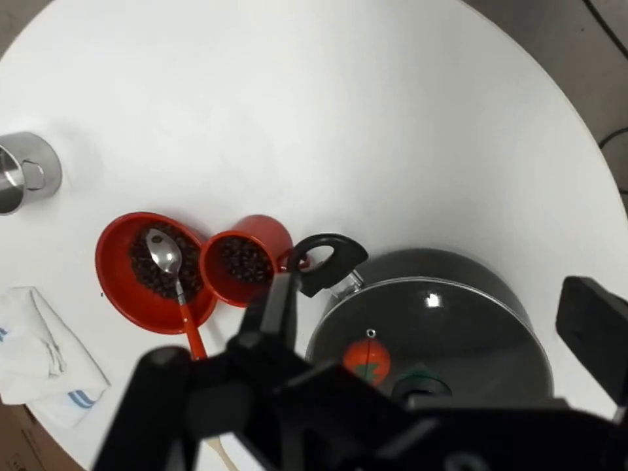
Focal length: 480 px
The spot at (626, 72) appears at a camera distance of 44.0 in.
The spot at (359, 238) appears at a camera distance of 22.2 in.
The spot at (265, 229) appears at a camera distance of 21.0 in.
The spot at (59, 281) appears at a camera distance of 27.5 in.
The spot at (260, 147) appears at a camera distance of 21.8 in.
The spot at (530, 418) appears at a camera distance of 3.6 in.
